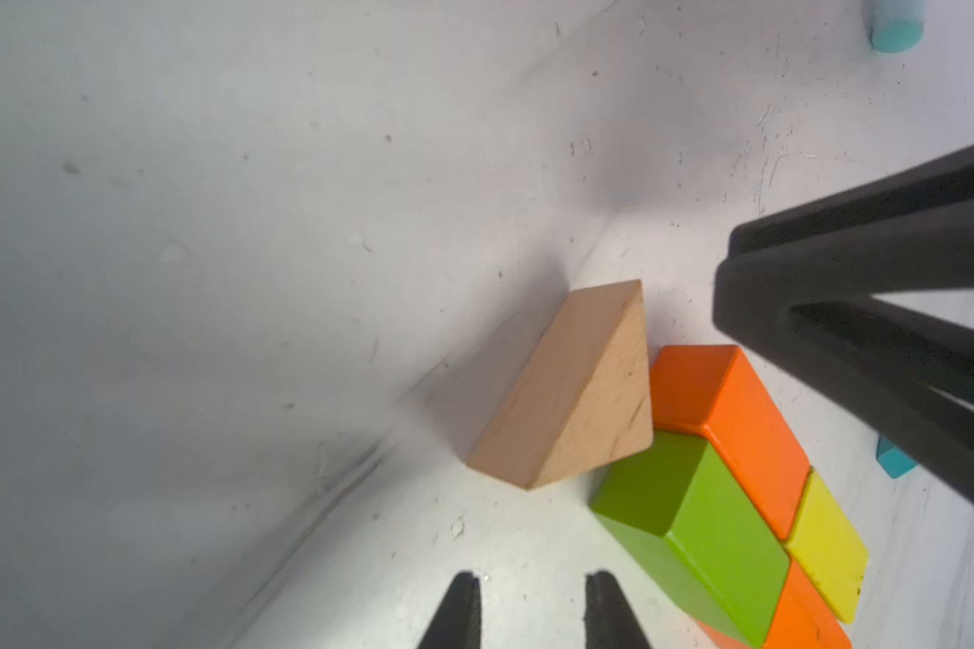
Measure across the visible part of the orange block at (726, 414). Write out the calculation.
Real size ≈ 6.6 cm
Endpoints: (659, 354), (804, 484)
Apparent size = √((804 - 659)² + (484 - 354)²) = 195 px
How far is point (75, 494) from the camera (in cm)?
8.3
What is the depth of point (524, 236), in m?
0.140
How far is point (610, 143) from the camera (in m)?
0.162
